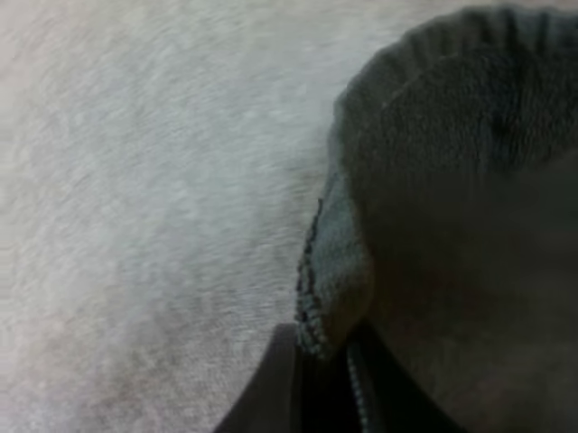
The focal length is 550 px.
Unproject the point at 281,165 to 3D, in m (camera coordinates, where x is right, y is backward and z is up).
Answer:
(-0.010, -0.261, 0.029)

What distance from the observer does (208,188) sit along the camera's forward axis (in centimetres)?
26.5

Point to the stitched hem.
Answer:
(312,271)

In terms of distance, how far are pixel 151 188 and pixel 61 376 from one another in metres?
0.10

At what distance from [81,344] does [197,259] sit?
65 millimetres

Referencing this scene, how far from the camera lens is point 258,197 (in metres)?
0.26

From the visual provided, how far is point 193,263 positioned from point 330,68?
115 millimetres

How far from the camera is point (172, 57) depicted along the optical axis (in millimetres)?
287

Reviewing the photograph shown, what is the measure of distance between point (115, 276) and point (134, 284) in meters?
0.01

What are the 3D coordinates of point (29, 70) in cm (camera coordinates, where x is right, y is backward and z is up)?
(-14.7, -30.0, 8.4)

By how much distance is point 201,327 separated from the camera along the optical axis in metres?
0.25

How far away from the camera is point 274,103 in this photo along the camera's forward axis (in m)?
0.27

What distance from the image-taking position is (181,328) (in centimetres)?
24.9

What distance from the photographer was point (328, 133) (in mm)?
258

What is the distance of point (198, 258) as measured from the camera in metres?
0.26
